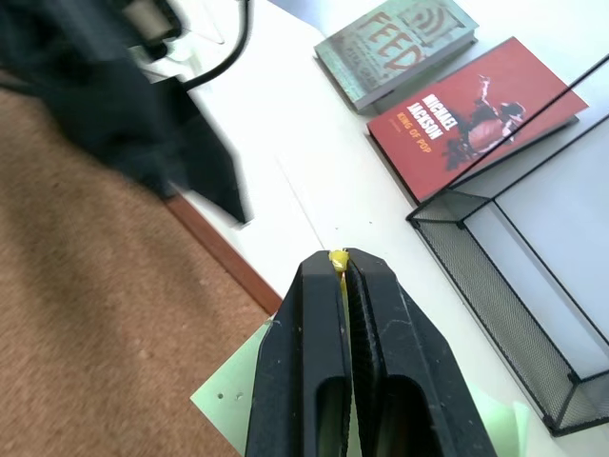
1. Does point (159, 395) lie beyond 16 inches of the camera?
No.
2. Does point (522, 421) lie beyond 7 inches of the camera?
No.
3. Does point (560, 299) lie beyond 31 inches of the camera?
No.
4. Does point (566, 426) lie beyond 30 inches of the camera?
No.
